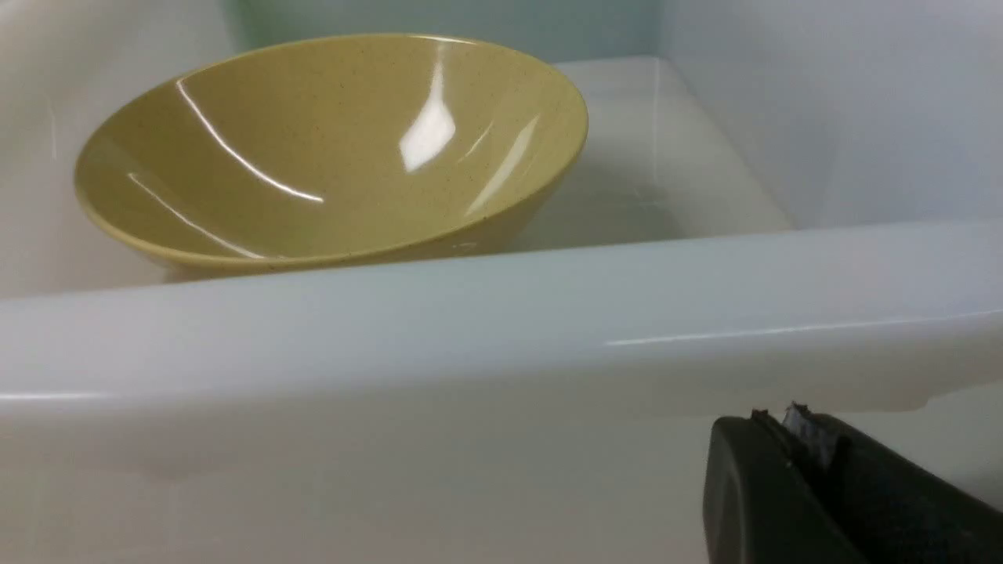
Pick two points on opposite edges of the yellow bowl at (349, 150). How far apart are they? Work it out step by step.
Physical span ~ 20.4 cm
Edge pixels: (76, 171), (586, 131)
Span in the image = sqrt((586 - 76)**2 + (171 - 131)**2) = 512 px
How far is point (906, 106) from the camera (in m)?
0.296
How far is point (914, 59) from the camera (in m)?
0.289
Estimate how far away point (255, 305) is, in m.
0.129
